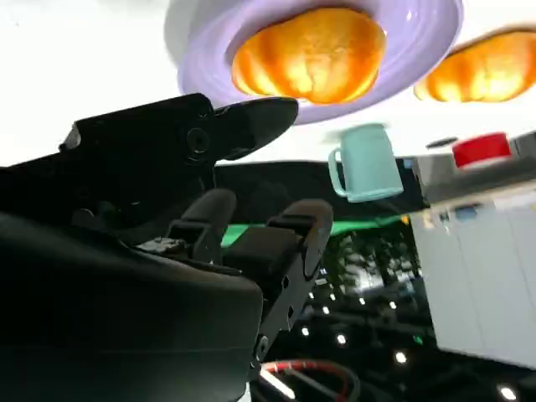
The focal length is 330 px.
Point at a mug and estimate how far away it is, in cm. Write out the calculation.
Pixel: (364, 162)
Edge pixels: (329, 172), (393, 156)
Size in pixels = √((393 − 329)² + (172 − 156)²) = 66 px
True size ≈ 9.3 cm
Depth = focal length × true size / size in pixels = 330 × 9.3 / 66 = 46.5 cm
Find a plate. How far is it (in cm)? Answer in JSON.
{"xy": [418, 26], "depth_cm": 22.5}
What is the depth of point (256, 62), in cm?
20.9
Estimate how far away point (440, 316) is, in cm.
237.7
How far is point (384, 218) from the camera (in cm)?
104.3
